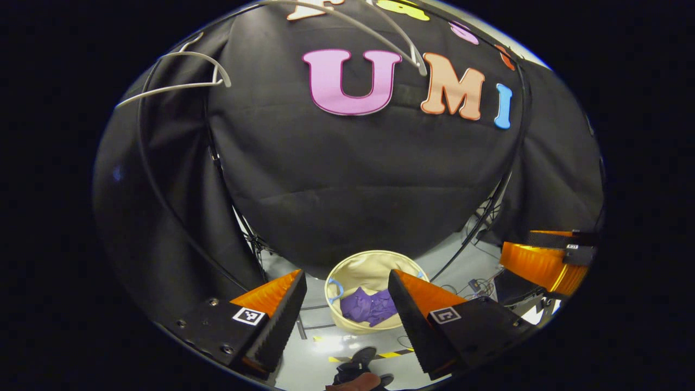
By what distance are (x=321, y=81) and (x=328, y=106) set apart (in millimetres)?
88

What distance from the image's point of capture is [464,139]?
1.631 feet

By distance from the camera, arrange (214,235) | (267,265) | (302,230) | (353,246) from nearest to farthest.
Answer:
(214,235), (302,230), (353,246), (267,265)

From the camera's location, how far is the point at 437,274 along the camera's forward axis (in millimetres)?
704

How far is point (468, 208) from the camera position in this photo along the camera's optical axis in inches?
28.29

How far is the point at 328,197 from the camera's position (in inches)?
22.92

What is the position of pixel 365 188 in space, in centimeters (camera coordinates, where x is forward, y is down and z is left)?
(58.6, -3.6, -6.1)

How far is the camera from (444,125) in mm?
471

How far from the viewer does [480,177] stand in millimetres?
595

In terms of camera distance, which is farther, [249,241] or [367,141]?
[249,241]

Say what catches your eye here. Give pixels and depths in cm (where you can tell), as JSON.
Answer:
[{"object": "laundry hamper", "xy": [362, 264], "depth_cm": 60.3}, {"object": "floor", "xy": [320, 353]}]

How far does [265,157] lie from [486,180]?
0.901m

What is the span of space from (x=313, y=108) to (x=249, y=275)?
70.6 cm

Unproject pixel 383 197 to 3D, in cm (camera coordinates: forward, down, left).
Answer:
(61.7, -0.3, -13.0)

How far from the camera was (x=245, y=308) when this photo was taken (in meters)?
0.063

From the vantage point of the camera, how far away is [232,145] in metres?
0.426

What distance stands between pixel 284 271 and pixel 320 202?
63.4 cm

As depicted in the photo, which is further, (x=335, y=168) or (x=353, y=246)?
(x=353, y=246)
